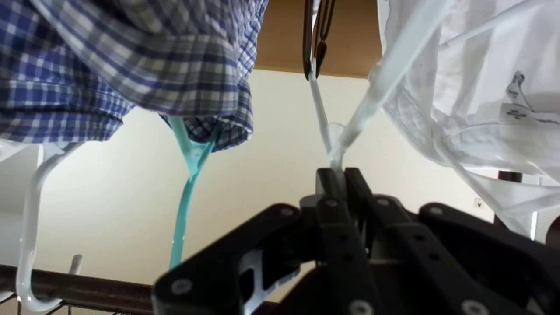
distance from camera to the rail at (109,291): 8 in.
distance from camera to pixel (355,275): 3 in.
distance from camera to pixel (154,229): 79 in.
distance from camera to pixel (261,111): 76 in.
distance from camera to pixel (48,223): 82 in.
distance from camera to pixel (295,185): 76 in.
